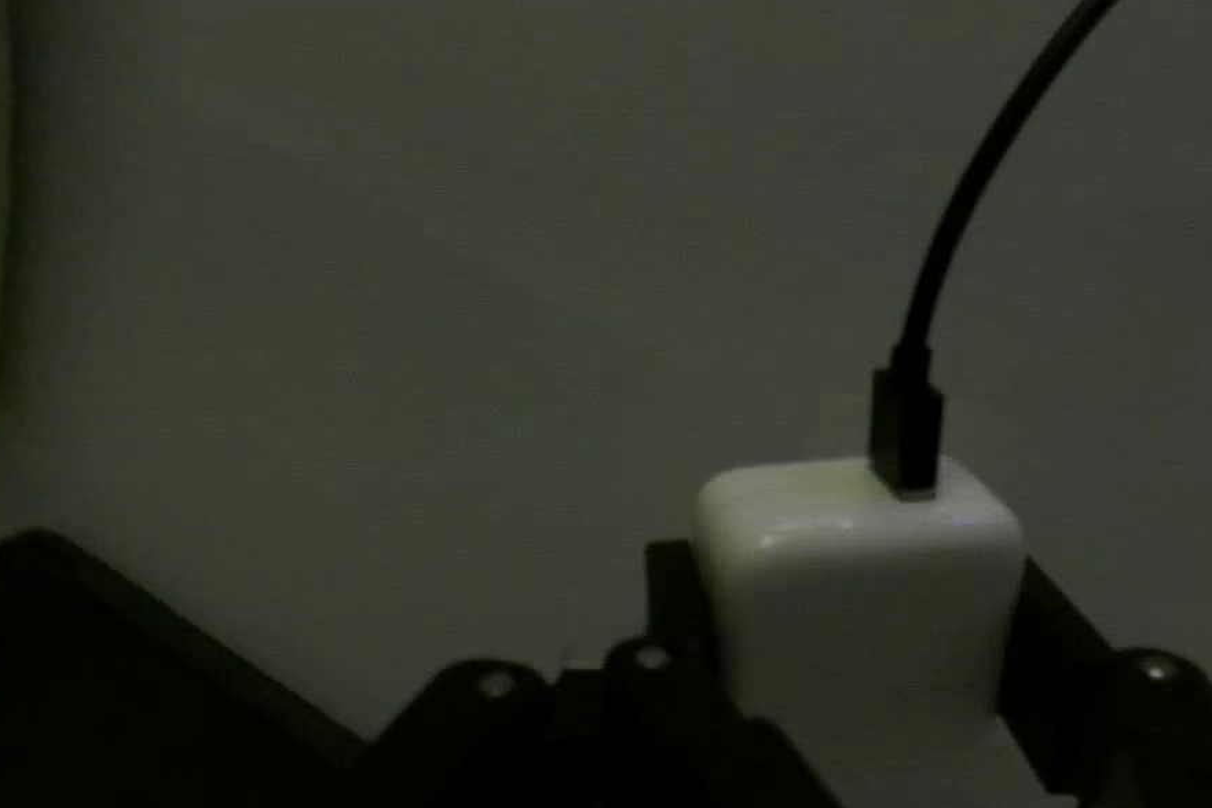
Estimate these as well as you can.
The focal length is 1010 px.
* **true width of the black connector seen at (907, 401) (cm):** 1.0
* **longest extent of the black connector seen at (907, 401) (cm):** 2.2
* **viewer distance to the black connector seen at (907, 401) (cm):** 14.8
